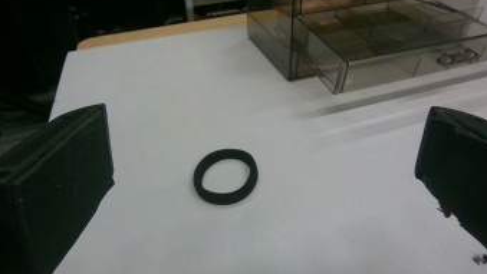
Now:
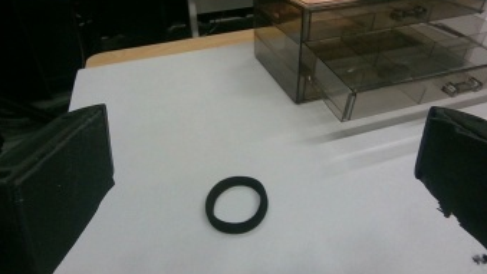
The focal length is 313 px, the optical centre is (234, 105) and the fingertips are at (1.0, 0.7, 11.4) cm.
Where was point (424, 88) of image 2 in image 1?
[418, 60]
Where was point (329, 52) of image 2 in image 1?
[322, 26]
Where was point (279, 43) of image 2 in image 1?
[272, 21]
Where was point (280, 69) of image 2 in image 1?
[273, 47]
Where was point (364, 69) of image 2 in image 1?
[358, 44]
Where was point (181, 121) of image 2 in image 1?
[172, 98]
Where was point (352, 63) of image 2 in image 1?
[346, 38]
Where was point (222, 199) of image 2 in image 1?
[211, 171]
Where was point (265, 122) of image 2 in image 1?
[256, 98]
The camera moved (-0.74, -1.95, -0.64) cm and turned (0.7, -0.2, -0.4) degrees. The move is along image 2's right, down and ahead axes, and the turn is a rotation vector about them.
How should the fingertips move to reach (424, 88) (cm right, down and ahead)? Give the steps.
Same point in image 1: (418, 60)
Lens distortion: small
Without the rotation = (418, 60) rotated by (-0.7, 0.2, 0.4) degrees = (419, 65)
Disparity in y = 65 − 88 = -23 px
Pixels from centre = 65 − 105 = -40 px
Depth = (focal length × move down − pixels from centre × move ahead) ÷ disparity = (313 × (-1.95) − (-40) × (-0.64)) ÷ (-23) = (-610.35 − 25.6) ÷ (-23) = -635.95 ÷ (-23) = 27.7 cm
Right of the camera ≈ 17.0 cm
Down from the camera ≈ -1.5 cm
Offset = (right, down, depth) − fingertips = (17.0, -1.5, 27.7) − (1.0, 0.7, 11.4) = (16.0, -2.2, 16.3) cm
Between the fingers? no
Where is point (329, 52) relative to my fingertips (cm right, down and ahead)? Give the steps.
Same point in image 1: (322, 26)
Lens distortion: small
Without the rotation = (322, 26) rotated by (-0.7, 0.2, 0.4) degrees = (323, 31)
Disparity in y = 31 − 52 = -21 px
Pixels from centre = 31 − 105 = -74 px
Depth = (focal length × move down − pixels from centre × move ahead) ÷ disparity = (313 × (-1.95) − (-74) × (-0.64)) ÷ (-21) = (-610.35 − 47.36) ÷ (-21) = -657.71 ÷ (-21) = 31.3 cm
Right of the camera = (x − centre x) × depth ÷ focal length = (329 − 234) × 31.3 ÷ 313 = 9.5 cm
Down from the camera = (y − centre y) × depth ÷ focal length = (52 − 105) × 31.3 ÷ 313 = -5.3 cm
Offset = (right, down, depth) − fingertips = (9.5, -5.3, 31.3) − (1.0, 0.7, 11.4) = (8.5, -6.0, 19.9) cm
Between the fingers? no
